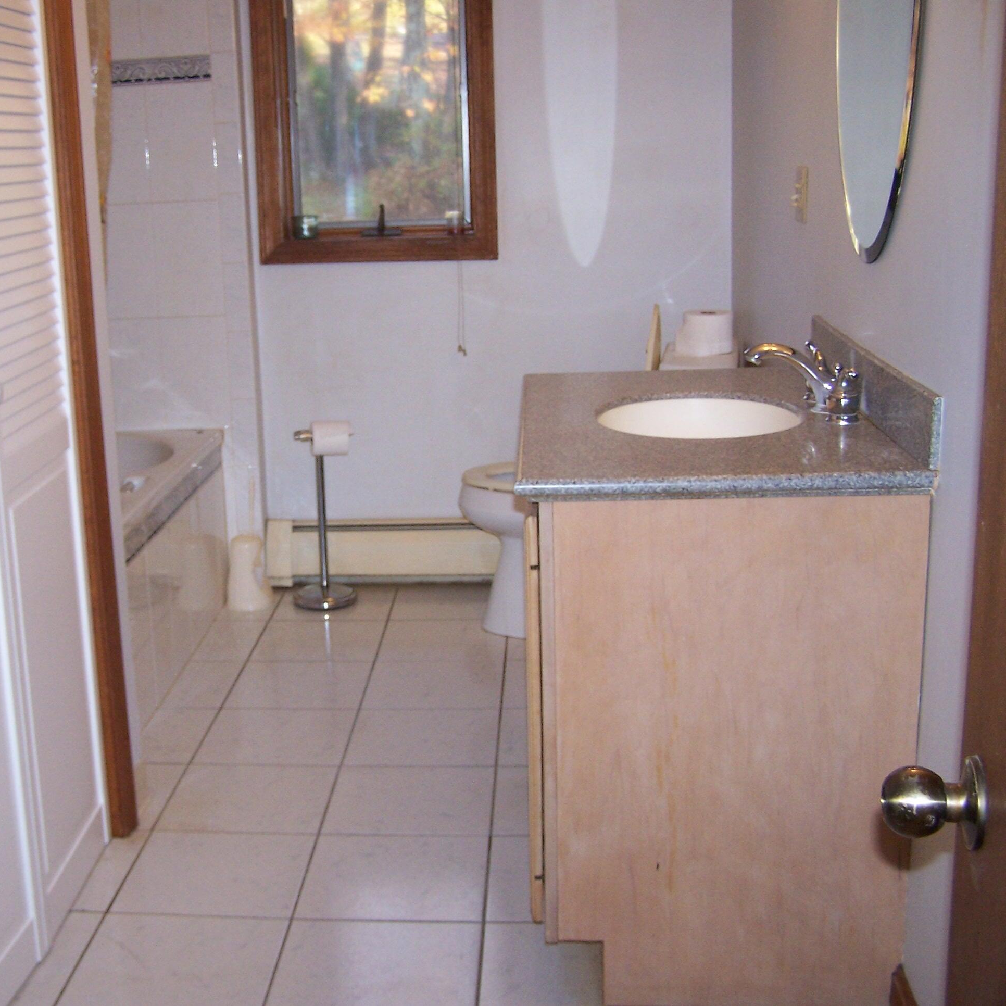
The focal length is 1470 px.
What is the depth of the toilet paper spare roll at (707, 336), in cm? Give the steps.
Endpoints: (676, 336), (733, 336)
Actual span ≈ 14.3 cm
Apparent span = 733 - 676 = 57 px
Distance from the camera = focal length · actual span / apparent span = 1470 · 14.3 / 57 = 368.8 cm
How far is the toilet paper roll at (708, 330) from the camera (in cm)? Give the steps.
Endpoints: (676, 335), (733, 335)
Actual span ≈ 14.3 cm
Apparent span = 733 - 676 = 57 px
Distance from the camera = focal length · actual span / apparent span = 1470 · 14.3 / 57 = 368.8 cm
